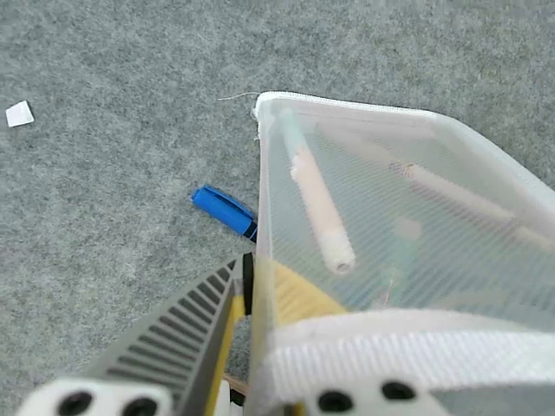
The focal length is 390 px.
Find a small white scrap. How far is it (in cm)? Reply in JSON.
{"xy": [19, 113], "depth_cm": 22.6}
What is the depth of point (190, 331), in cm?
7.9
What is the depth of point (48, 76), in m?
0.227
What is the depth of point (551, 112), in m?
0.229
